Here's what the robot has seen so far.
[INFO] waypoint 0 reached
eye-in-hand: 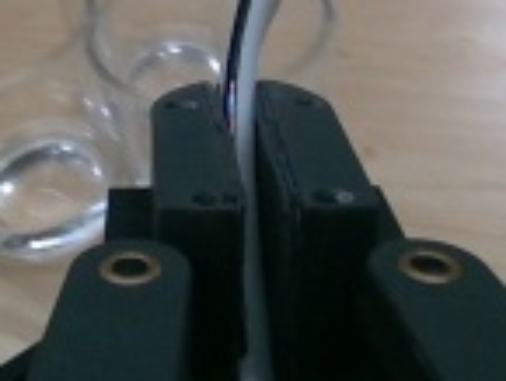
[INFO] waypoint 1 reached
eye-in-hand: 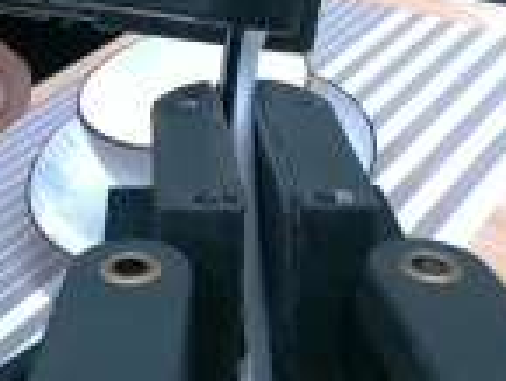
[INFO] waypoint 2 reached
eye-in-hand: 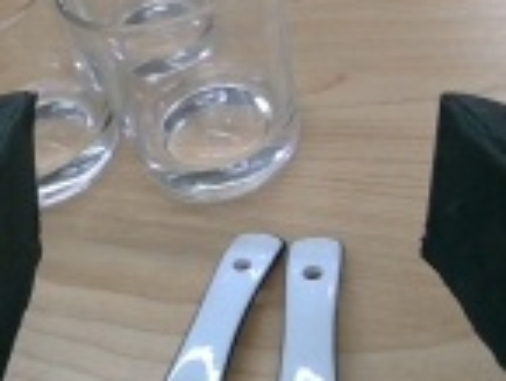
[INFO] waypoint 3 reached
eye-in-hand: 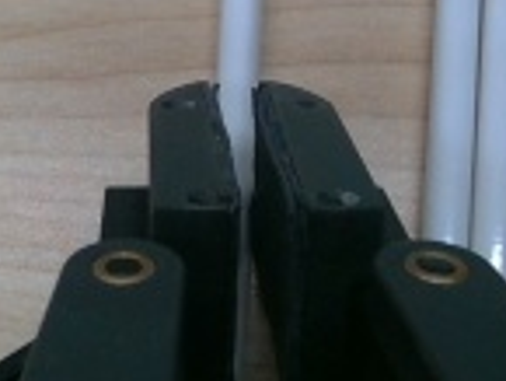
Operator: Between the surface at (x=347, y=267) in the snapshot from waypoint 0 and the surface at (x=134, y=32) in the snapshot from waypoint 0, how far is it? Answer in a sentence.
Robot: The segment joining the surface at (x=134, y=32) in the snapshot from waypoint 0 and the surface at (x=347, y=267) in the snapshot from waypoint 0 has a length of 0.182 m.
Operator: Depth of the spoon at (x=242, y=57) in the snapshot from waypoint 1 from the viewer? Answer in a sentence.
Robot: Seen from the camera, the spoon at (x=242, y=57) in the snapshot from waypoint 1 lies at a depth of 0.114 m.
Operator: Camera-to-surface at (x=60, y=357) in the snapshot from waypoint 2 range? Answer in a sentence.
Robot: From where the picture was taken, the surface at (x=60, y=357) in the snapshot from waypoint 2 is about 0.248 m away.
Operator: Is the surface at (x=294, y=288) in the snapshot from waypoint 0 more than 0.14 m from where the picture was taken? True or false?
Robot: false
